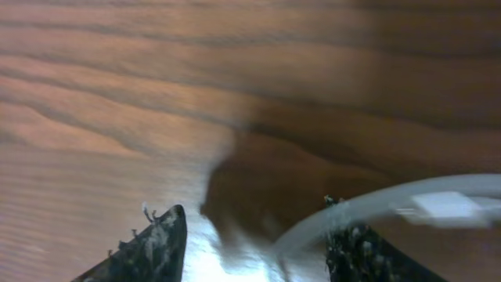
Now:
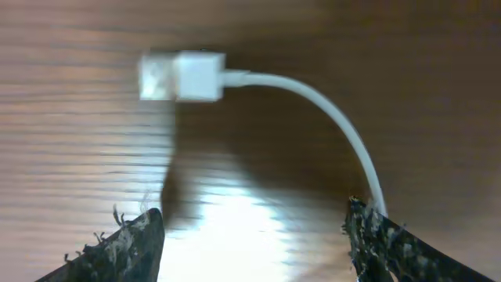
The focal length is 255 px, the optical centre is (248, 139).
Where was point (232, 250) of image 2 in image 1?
out of view
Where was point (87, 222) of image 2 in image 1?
out of view
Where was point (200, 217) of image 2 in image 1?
out of view
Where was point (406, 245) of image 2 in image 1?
on the gripper
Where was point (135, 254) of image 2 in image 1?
on the gripper
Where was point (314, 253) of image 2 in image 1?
out of view
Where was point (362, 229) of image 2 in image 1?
on the gripper
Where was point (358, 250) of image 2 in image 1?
on the gripper
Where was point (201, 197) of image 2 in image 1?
out of view
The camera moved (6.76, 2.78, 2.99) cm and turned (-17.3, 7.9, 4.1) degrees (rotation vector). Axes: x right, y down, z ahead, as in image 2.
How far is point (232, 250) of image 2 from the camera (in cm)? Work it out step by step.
Same point in image 1: out of view, so can't triangulate
Estimated depth ≈ 10.4 cm
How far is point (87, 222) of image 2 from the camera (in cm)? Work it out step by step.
Same point in image 1: out of view, so can't triangulate
Estimated depth ≈ 10.4 cm
